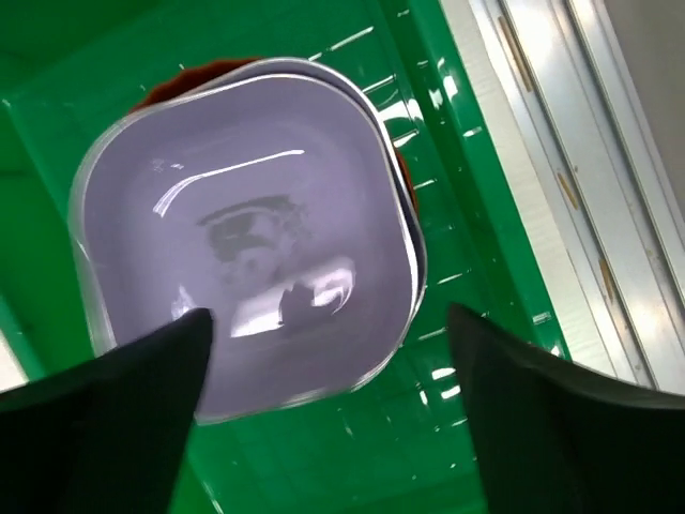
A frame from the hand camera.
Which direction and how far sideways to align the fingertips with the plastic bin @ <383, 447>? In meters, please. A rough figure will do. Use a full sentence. The left/right gap between the gripper fingers and the plastic bin @ <383, 447> measures 0.03 m right.
